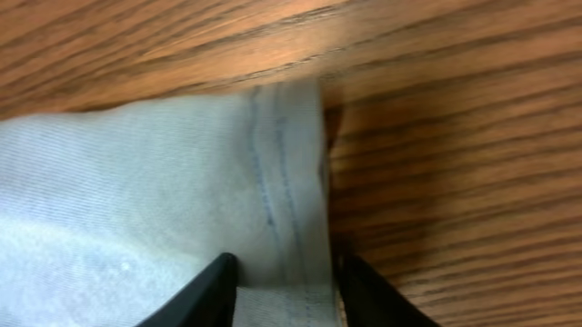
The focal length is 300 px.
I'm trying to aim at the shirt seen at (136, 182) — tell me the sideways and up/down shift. left by 4.6 cm; up by 2.9 cm
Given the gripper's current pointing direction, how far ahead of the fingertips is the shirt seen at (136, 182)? 0.6 cm
